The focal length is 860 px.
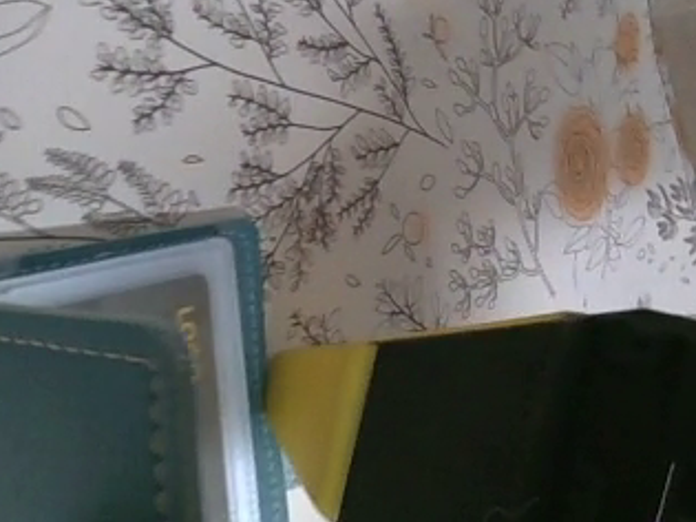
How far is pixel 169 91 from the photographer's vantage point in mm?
171

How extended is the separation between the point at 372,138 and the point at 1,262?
107 mm

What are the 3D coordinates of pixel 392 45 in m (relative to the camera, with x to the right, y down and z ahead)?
(0.011, -0.055, 0.226)

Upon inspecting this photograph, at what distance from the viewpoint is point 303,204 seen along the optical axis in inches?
8.00

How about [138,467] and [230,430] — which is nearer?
[138,467]

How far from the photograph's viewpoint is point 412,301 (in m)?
0.237

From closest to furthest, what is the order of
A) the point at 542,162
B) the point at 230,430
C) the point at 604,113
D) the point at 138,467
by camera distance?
1. the point at 138,467
2. the point at 230,430
3. the point at 542,162
4. the point at 604,113

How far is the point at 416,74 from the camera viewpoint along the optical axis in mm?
234

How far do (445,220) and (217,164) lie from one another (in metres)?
0.086

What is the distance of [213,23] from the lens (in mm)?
180

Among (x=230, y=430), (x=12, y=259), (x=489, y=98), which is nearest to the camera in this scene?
(x=12, y=259)

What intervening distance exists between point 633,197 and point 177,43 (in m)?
0.218

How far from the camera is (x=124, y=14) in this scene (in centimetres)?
16.2

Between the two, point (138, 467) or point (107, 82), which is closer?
point (138, 467)

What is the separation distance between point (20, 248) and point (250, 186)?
0.058 m

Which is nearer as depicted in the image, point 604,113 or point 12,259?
point 12,259

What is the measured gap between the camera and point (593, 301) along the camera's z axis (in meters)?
0.320

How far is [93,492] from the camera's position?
8.6 centimetres

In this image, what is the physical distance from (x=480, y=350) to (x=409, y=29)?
109mm

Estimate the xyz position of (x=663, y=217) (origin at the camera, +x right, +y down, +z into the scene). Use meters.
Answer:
(0.123, -0.017, 0.362)

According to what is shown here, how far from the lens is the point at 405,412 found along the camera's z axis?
6.22 inches

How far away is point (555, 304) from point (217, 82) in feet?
0.524

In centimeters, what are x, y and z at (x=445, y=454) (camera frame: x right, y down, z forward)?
(1.7, 3.4, 15.5)
